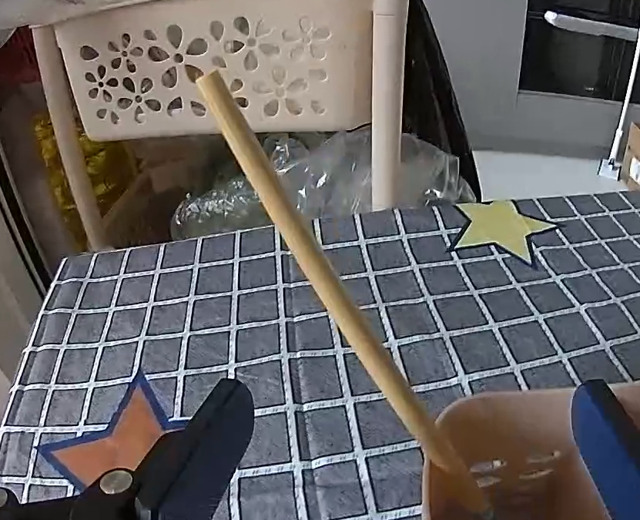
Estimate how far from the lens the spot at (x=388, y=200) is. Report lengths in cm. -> 46.4 cm.
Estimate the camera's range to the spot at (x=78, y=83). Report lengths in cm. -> 43.2 cm.
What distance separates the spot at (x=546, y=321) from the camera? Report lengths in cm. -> 33.8 cm.
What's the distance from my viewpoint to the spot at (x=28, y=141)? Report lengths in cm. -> 55.1 cm.
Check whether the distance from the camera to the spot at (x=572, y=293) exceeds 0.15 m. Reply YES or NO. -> YES.
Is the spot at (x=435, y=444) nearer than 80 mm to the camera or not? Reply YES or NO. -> NO.
